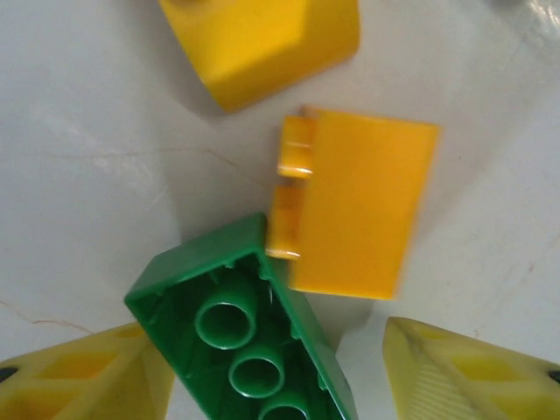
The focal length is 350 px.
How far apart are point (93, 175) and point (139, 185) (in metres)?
0.012

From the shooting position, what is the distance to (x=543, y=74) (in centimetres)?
7.8

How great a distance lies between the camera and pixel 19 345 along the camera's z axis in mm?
102

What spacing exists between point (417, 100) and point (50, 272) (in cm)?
10.6

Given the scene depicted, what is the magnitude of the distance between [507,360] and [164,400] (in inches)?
3.05

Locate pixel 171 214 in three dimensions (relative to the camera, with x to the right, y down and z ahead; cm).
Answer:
(-2.7, 0.1, 8.9)

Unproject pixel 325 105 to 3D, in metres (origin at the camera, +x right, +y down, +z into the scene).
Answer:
(0.011, -0.024, 0.080)

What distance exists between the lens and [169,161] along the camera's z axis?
84 millimetres

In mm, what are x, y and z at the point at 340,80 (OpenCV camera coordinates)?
(14, -30, 78)

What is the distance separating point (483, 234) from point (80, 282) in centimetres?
11.1

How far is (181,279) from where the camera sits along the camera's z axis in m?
0.069

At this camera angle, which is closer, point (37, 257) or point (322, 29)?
point (322, 29)

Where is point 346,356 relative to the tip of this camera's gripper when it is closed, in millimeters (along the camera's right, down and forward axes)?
(20, 11, 11)

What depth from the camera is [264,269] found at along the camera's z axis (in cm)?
6.9

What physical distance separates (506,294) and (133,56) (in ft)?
0.381

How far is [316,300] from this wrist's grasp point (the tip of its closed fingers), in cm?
1.3

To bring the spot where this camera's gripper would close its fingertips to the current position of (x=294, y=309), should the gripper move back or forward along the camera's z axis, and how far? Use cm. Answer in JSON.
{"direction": "back", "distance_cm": 2.0}

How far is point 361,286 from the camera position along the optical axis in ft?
0.199

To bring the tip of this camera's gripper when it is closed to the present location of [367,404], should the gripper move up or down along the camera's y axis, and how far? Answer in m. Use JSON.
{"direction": "down", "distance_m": 0.030}

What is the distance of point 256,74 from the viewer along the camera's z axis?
6.5cm

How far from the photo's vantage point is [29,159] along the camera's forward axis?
83 mm

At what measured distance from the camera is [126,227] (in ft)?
0.294

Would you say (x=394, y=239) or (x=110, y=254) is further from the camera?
(x=110, y=254)

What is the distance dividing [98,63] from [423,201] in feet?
0.277

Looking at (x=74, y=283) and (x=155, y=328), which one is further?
(x=74, y=283)
